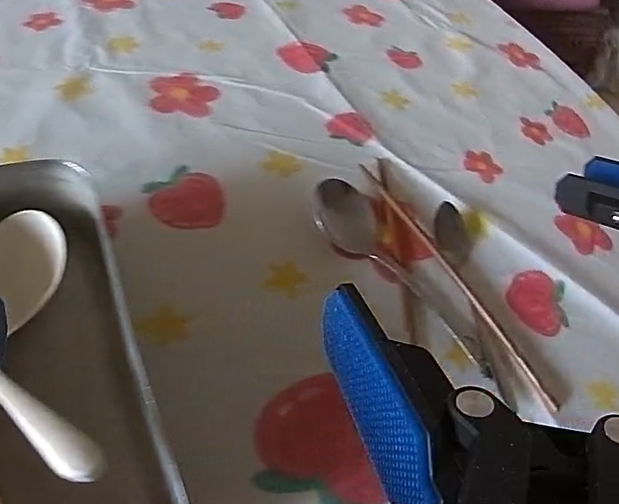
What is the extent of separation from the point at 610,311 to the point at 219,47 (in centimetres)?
38.1

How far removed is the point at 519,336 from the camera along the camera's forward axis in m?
0.324

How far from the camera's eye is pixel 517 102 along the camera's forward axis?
489mm

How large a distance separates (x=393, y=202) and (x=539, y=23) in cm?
91.9

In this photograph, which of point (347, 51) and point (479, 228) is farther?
point (347, 51)

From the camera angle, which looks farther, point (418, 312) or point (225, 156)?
point (225, 156)

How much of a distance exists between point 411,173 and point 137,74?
0.224 m

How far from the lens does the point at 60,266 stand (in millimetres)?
253

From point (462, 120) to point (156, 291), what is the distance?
0.975 ft

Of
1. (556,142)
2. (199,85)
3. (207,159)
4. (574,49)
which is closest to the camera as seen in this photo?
(207,159)

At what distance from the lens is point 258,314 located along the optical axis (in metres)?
0.296

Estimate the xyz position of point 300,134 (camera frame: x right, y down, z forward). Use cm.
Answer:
(-0.6, -8.5, 39.2)

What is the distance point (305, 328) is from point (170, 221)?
10.3cm

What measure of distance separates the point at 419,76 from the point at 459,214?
169 mm

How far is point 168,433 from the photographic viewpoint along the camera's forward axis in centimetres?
24.5

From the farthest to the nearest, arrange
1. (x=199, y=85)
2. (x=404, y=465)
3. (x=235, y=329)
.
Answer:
(x=199, y=85) > (x=235, y=329) > (x=404, y=465)

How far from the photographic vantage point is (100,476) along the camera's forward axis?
0.222m

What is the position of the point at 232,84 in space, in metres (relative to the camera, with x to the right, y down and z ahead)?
(-0.058, -0.131, 0.414)

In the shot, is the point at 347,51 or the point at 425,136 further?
the point at 347,51

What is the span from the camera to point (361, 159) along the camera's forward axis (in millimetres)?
389

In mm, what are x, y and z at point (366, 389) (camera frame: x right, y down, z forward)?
(12, 26, 103)

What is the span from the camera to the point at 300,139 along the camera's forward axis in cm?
38.9

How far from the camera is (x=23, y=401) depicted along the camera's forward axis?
0.612ft
